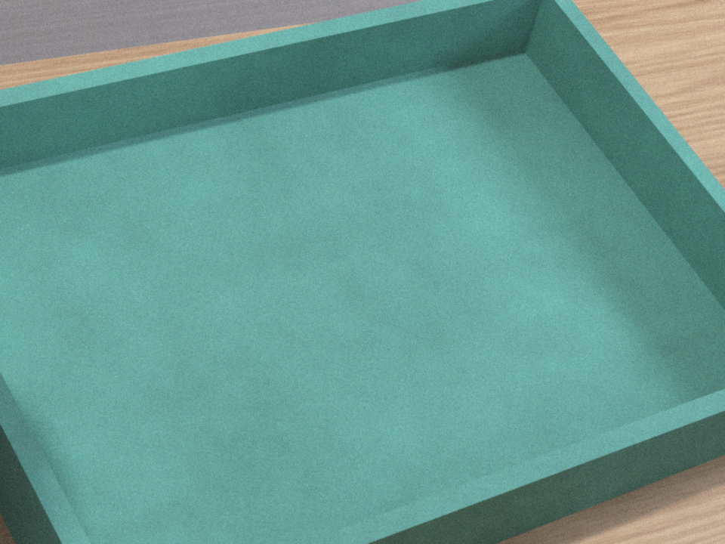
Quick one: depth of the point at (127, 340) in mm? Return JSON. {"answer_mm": 567}
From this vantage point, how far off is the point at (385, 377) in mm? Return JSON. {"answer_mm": 582}
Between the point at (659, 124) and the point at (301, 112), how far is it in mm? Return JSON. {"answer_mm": 120}
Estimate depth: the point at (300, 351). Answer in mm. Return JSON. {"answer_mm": 580}
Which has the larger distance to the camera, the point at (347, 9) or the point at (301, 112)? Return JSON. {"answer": "point at (347, 9)"}
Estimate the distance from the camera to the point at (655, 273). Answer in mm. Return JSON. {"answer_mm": 639}
